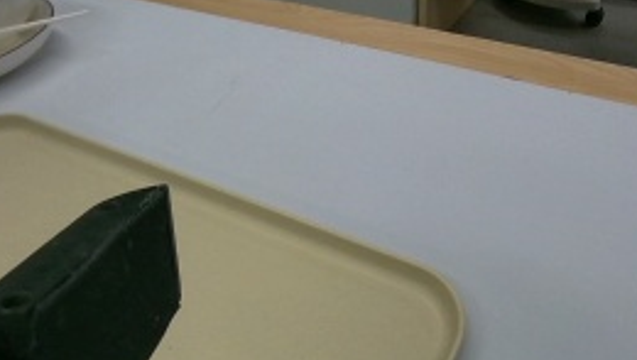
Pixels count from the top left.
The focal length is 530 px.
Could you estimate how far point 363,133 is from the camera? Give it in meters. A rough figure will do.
Maybe 0.37 m.
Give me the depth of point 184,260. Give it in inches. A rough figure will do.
That's 12 in.
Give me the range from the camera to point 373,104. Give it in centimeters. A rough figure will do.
Depth: 40 cm.
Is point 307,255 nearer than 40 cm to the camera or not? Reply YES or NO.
YES
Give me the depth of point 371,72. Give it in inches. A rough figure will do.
About 17 in from the camera.
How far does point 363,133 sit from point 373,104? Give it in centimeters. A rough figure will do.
Best guess: 4 cm.
